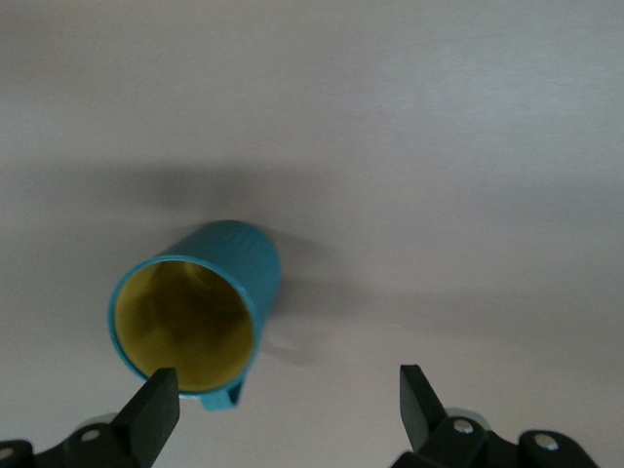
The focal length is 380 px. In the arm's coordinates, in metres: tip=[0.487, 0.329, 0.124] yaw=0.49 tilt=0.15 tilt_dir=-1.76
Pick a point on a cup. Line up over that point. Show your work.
Cup: at (189, 311)
Where the gripper would land: (313, 278)
Error right in the image ≈ -0.086 m
Error up in the image ≈ -0.017 m
Image right, in the arm's axes = (cos(yaw), sin(yaw)) = (cos(0.49), sin(0.49)) = (0.882, 0.471)
Image up, in the arm's axes = (-sin(yaw), cos(yaw)) = (-0.471, 0.882)
Move = error right * image right + error up * image up = -0.086 * (0.882, 0.471) + (-0.017) * (-0.471, 0.882) = (-0.068, -0.055) m
Target = tip + move = (0.487, 0.329) + (-0.068, -0.055) = (0.419, 0.274) m
Length of the move = sqrt((-0.068)^2 + (-0.055)^2) = 0.087 m
Lined up to begin with (within 0.02 m)? 0.087 >= 0.02, so no
